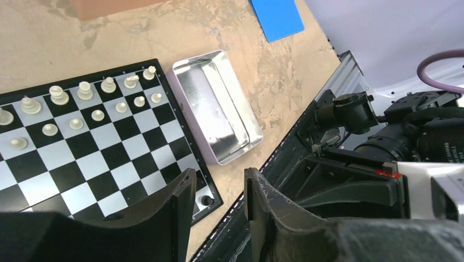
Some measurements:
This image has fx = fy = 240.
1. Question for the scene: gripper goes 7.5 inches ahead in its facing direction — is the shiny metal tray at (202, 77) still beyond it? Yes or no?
Yes
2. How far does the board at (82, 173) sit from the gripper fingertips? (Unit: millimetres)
The Euclidean distance from the gripper fingertips to the board at (82, 173) is 266 millimetres.
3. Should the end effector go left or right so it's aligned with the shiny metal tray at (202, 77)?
In this image, the shiny metal tray at (202, 77) sits on the gripper's left.
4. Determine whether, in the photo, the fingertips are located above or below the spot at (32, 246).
In the photo, the fingertips are above the spot at (32, 246).
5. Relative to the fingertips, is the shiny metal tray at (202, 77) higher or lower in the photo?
The shiny metal tray at (202, 77) is higher in the photo.
